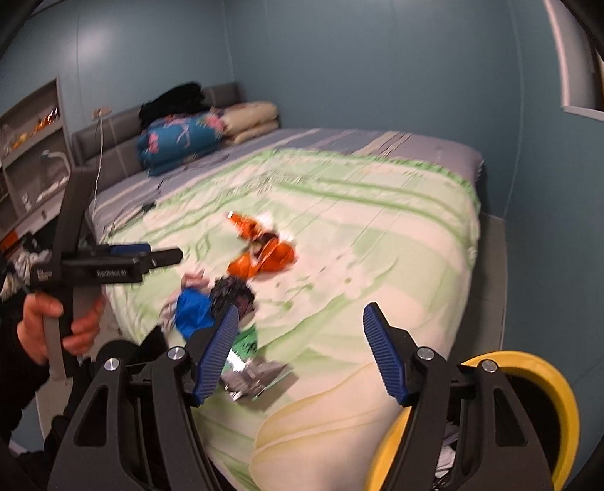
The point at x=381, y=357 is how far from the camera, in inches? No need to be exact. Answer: 3
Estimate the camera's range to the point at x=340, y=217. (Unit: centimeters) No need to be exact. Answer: 52
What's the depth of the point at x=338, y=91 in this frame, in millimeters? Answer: 1614
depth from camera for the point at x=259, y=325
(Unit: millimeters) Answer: 308
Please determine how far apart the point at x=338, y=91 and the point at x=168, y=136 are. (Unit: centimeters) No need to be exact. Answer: 134
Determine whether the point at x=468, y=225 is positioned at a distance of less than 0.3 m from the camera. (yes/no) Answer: No.
